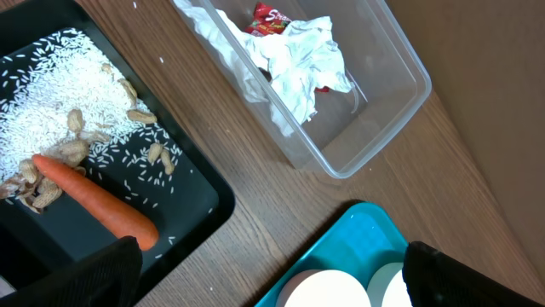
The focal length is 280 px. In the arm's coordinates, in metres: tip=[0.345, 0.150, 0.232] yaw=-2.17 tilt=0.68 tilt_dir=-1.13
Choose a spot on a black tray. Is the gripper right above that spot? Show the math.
Black tray: at (188, 205)
Going straight down, the gripper lands at: (193, 206)
Offset right in the image ≈ -0.006 m
Offset up in the image ≈ 0.000 m
Image right, in the arm's axes = (cos(yaw), sin(yaw)) = (cos(-2.17), sin(-2.17)) = (-0.564, -0.826)
Image up, in the arm's axes = (-sin(yaw), cos(yaw)) = (0.826, -0.564)
Move = offset right · image right + offset up · image up = -0.006 · (-0.564, -0.826) + 0.000 · (0.826, -0.564) = (0.003, 0.005) m
New position = tip + move = (0.345, 0.150) + (0.003, 0.005) = (0.348, 0.155) m
Length of the move = √(0.003² + 0.005²) = 0.006 m
Lined up (within 0.02 m)? 0.006 < 0.02, so yes
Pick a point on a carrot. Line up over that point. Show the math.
Carrot: at (94, 209)
Going straight down, the gripper lands at: (193, 206)
Offset right in the image ≈ -0.095 m
Offset up in the image ≈ -0.001 m
Image right, in the arm's axes = (cos(yaw), sin(yaw)) = (cos(-2.17), sin(-2.17)) = (-0.564, -0.826)
Image up, in the arm's axes = (-sin(yaw), cos(yaw)) = (0.826, -0.564)
Move = offset right · image right + offset up · image up = -0.095 · (-0.564, -0.826) + (-0.001) · (0.826, -0.564) = (0.053, 0.079) m
New position = tip + move = (0.345, 0.150) + (0.053, 0.079) = (0.398, 0.229) m
Length of the move = √(0.053² + 0.079²) = 0.095 m
Lined up before moving (within 0.02 m)? 0.095 ≥ 0.02, so no
